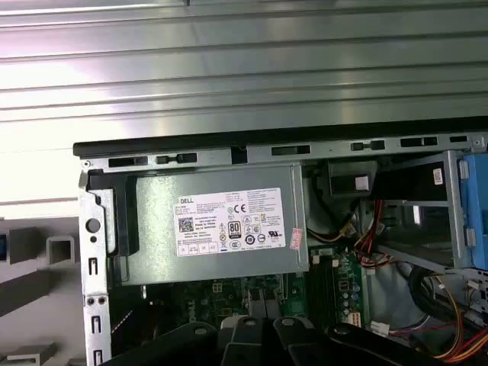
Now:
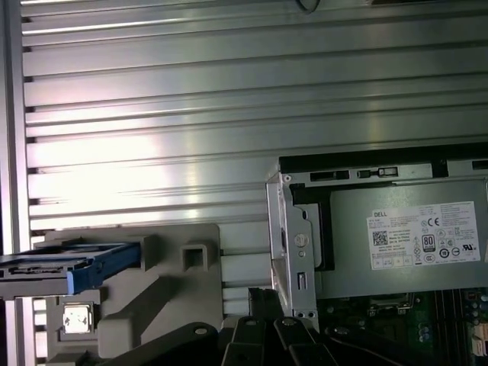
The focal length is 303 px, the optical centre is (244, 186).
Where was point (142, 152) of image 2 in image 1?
[24, 144]
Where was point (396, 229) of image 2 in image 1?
[202, 216]
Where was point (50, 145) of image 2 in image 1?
out of view
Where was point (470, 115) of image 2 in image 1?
[352, 109]
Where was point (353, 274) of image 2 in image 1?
[158, 261]
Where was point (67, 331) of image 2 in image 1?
out of view
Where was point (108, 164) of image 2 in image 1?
out of view
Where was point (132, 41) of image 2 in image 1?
[14, 30]
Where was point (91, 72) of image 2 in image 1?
out of view
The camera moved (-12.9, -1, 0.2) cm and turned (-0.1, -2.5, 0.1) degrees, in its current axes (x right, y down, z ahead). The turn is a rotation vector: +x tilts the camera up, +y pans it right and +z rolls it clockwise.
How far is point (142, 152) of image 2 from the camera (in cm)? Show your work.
Match in image 1: (24, 144)
Lens distortion: small
Corrected for the turn = (24, 144) rotated by (0.1, 2.5, -0.1) degrees = (43, 145)
Disparity in x = 43 - 142 = -99 px
Pixels from centre = 43 - 244 = -201 px
Depth = (focal length * move right - pixels from centre * move ahead) / disparity = (303 * (-12.9) - (-201) * 0.2) / (-99) = (-3908.7 - (-40.2)) / (-99) = -3868.5 / (-99) = 39.1 cm
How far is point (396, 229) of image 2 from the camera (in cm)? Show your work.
Match in image 1: (202, 216)
Lens distortion: small
Corrected for the turn = (202, 216) rotated by (0.1, 2.5, -0.1) degrees = (215, 215)
Disparity in x = 215 - 396 = -181 px
Pixels from centre = 215 - 244 = -29 px
Depth = (focal length * move right - pixels from centre * move ahead) / disparity = (303 * (-12.9) - (-29) * 0.2) / (-181) = (-3908.7 - (-5.8)) / (-181) = -3902.9 / (-181) = 21.6 cm
